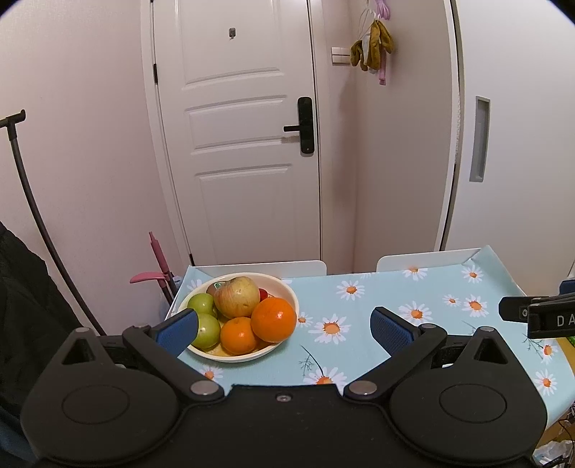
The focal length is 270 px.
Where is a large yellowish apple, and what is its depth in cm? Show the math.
Position in the image: (236, 298)
Edges: (214, 299), (259, 295)
Size in pixels = √((259 − 214)² + (299 − 295)²) = 45 px
True size ≈ 7.0 cm
Depth = focal length × true size / size in pixels = 270 × 7.0 / 45 = 42.0 cm
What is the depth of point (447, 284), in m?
0.471
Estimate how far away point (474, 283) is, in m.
0.458
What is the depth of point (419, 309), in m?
0.424
